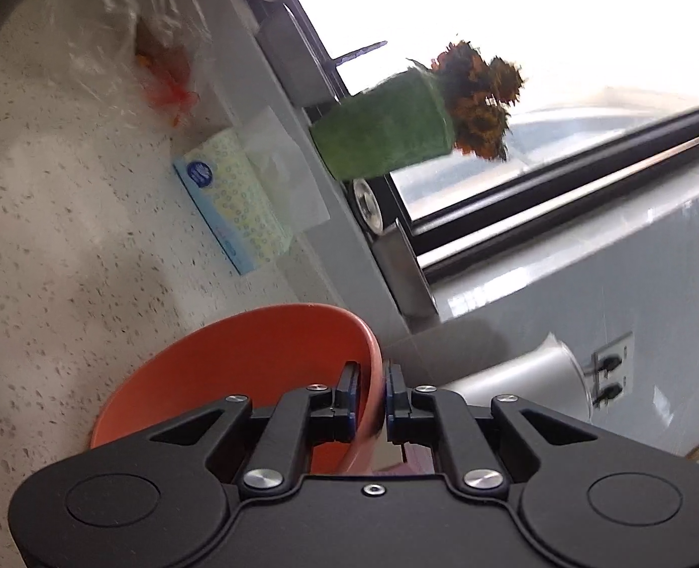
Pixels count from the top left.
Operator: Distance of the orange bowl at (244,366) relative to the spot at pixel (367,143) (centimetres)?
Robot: about 32.1 centimetres
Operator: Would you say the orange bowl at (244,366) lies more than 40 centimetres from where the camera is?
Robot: no
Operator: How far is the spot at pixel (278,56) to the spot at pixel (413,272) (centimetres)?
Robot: about 31.8 centimetres
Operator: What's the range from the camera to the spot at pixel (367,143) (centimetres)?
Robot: about 41.8 centimetres
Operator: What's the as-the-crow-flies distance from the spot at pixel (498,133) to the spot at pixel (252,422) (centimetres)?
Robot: about 41.5 centimetres
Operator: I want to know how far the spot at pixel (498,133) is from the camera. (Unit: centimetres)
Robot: about 38.9 centimetres
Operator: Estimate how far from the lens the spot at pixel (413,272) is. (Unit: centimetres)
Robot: about 48.5 centimetres
